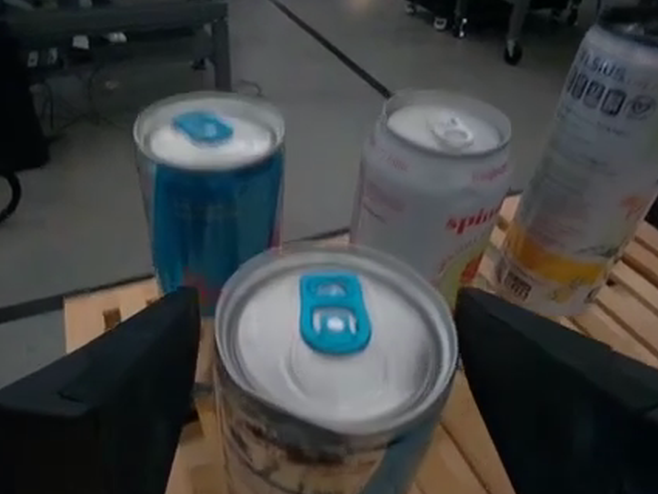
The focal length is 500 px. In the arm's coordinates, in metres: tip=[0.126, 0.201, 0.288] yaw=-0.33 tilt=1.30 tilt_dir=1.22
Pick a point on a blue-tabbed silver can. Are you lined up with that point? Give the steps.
Blue-tabbed silver can: at (338, 352)
Where the gripper would land if lowered vertically: (337, 315)
Gap right in the image ≈ -0.001 m
Gap up in the image ≈ -0.012 m
Image right, in the arm's axes = (cos(yaw), sin(yaw)) = (cos(-0.33), sin(-0.33)) = (0.946, -0.324)
Image up, in the arm's axes = (-sin(yaw), cos(yaw)) = (0.324, 0.946)
Move = gap right × image right + gap up × image up = -0.001 × (0.946, -0.324) + (-0.012) × (0.324, 0.946) = (-0.005, -0.011) m
Goal = tip + move = (0.126, 0.201) + (-0.005, -0.011) = (0.121, 0.190) m
Length of the move = √((-0.005)² + (-0.011)²) = 0.012 m
Lined up (within 0.02 m)? 0.012 < 0.02, so yes
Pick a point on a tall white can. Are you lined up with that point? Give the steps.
Tall white can: at (434, 161)
Where the gripper would land if lowered vertically: (337, 315)
Gap right in the image ≈ 0.046 m
Gap up in the image ≈ 0.094 m
Image right, in the arm's axes = (cos(yaw), sin(yaw)) = (cos(-0.33), sin(-0.33)) = (0.946, -0.324)
Image up, in the arm's axes = (-sin(yaw), cos(yaw)) = (0.324, 0.946)
Move = gap right × image right + gap up × image up = 0.046 × (0.946, -0.324) + 0.094 × (0.324, 0.946) = (0.074, 0.074) m
Goal = tip + move = (0.126, 0.201) + (0.074, 0.074) = (0.200, 0.275) m
Length of the move = √(0.074² + 0.074²) = 0.105 m
Lined up (within 0.02 m)? 0.105 ≥ 0.02, so no
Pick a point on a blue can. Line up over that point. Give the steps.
Blue can: at (211, 132)
Where the gripper would land if lowered vertically: (337, 315)
Gap right in the image ≈ -0.038 m
Gap up in the image ≈ 0.079 m
Image right, in the arm's axes = (cos(yaw), sin(yaw)) = (cos(-0.33), sin(-0.33)) = (0.946, -0.324)
Image up, in the arm's axes = (-sin(yaw), cos(yaw)) = (0.324, 0.946)
Move = gap right × image right + gap up × image up = -0.038 × (0.946, -0.324) + 0.079 × (0.324, 0.946) = (-0.010, 0.087) m
Goal = tip + move = (0.126, 0.201) + (-0.010, 0.087) = (0.116, 0.288) m
Length of the move = √((-0.010)² + 0.087²) = 0.088 m
Lined up before the move (within 0.02 m)? 0.088 ≥ 0.02, so no
